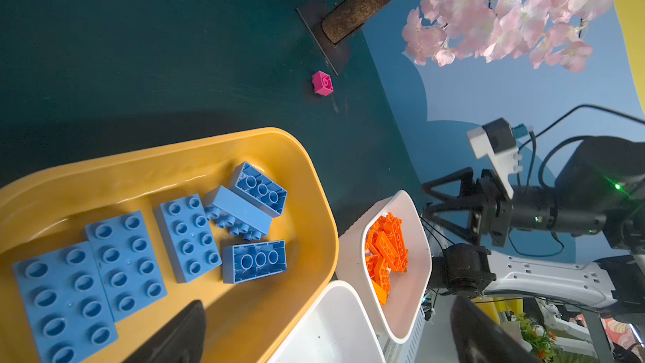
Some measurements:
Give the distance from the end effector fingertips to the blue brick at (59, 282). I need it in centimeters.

roughly 16.7 centimeters

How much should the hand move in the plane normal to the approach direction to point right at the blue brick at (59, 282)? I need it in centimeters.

left by 15.8 centimeters; down by 3.3 centimeters

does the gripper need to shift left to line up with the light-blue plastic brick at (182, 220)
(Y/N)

Y

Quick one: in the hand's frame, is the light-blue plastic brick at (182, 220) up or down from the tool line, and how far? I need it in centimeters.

down by 4.0 centimeters

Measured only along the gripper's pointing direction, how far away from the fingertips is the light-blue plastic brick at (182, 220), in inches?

roughly 4.1 inches

